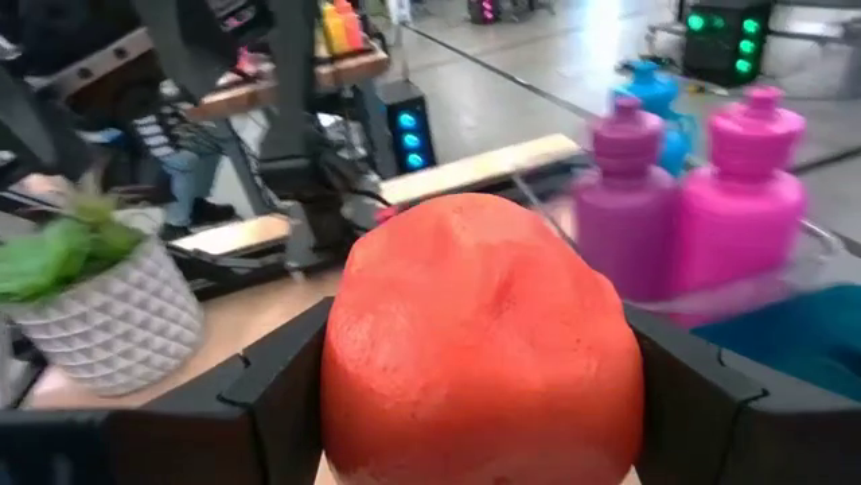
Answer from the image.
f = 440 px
fingertips → the orange fruit @ (478, 337): 3.8 centimetres.
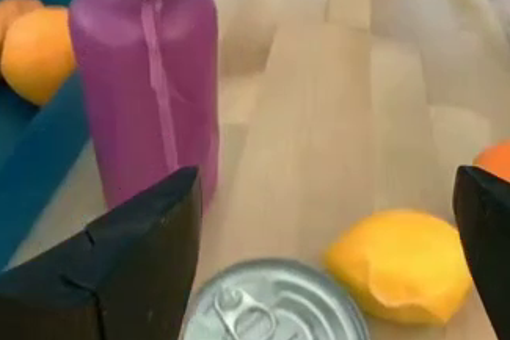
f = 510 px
fingertips → the can @ (272, 315): 14.9 centimetres.
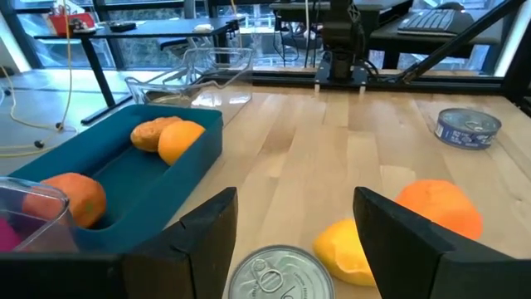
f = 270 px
fingertips → the silver can @ (278, 272): 14.7 centimetres.
